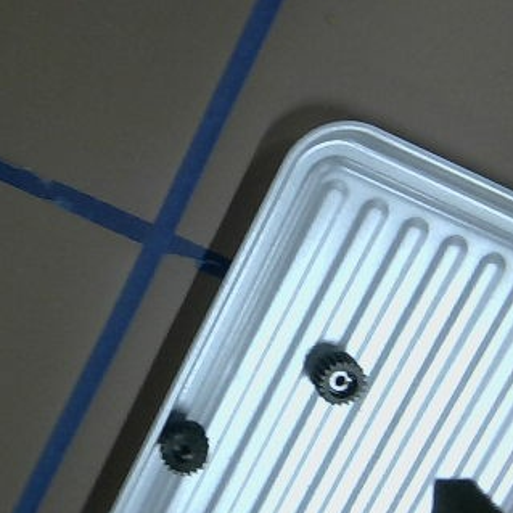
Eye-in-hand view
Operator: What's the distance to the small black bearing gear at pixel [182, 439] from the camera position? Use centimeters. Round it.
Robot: 32
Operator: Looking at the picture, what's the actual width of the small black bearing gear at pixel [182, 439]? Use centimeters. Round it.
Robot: 2
